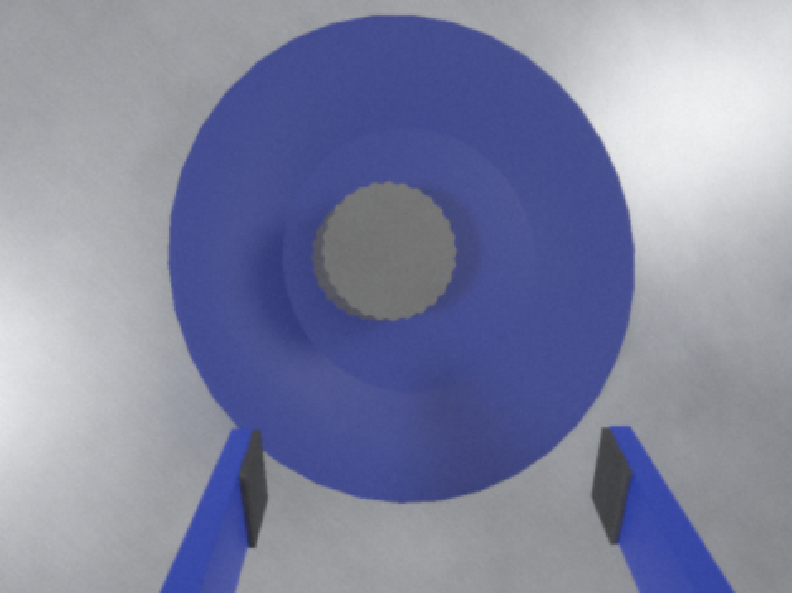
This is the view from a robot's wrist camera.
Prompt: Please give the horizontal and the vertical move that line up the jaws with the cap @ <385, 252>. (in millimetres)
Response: 13 millimeters left / 17 millimeters up

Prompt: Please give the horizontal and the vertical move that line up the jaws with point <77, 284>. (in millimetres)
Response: 135 millimeters left / 7 millimeters up

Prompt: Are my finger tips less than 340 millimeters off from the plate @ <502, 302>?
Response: yep

